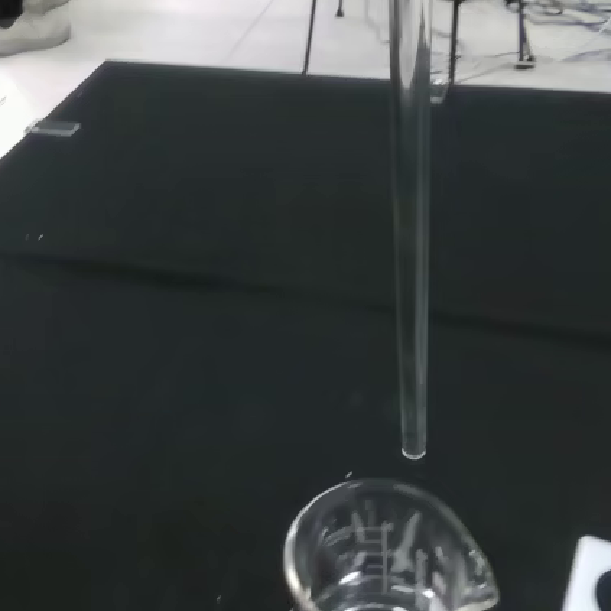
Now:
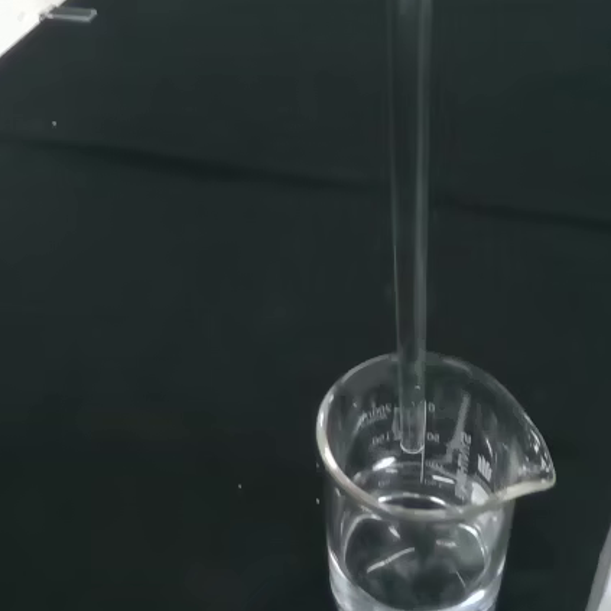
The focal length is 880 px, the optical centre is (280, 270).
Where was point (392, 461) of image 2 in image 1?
[356, 575]
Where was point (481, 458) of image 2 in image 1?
[436, 573]
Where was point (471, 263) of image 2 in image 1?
[430, 372]
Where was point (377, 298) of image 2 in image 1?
[344, 407]
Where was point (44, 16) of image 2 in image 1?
[28, 130]
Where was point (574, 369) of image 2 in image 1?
[525, 475]
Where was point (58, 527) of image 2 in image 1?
out of view
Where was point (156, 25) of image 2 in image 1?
[136, 138]
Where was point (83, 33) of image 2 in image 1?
[67, 148]
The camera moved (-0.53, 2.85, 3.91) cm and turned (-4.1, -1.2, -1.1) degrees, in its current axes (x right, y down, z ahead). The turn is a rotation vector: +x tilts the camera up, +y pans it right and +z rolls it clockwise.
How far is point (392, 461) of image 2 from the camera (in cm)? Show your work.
In image 1: (356, 575)
Lens distortion: small
With the camera's turn undone = (356, 575) rotated by (4.1, 1.2, 1.1) degrees = (368, 508)
Disparity in y = 508 - 461 = 47 px
Pixels from centre = 508 - 270 = 238 px
Depth = (focal length * move down - pixels from centre * move ahead) / disparity = (880 * 2.85 - 238 * 3.91) / 47 = (2508 - 930.58) / 47 = 1577.42 / 47 = 33.6 cm
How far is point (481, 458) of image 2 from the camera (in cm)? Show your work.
In image 1: (436, 573)
Lens distortion: small
With the camera's turn undone = (436, 573) rotated by (4.1, 1.2, 1.1) degrees = (446, 508)
Disparity in y = 508 - 458 = 50 px
Pixels from centre = 508 - 270 = 238 px
Depth = (focal length * move down - pixels from centre * move ahead) / disparity = (880 * 2.85 - 238 * 3.91) / 50 = (2508 - 930.58) / 50 = 1577.42 / 50 = 31.5 cm
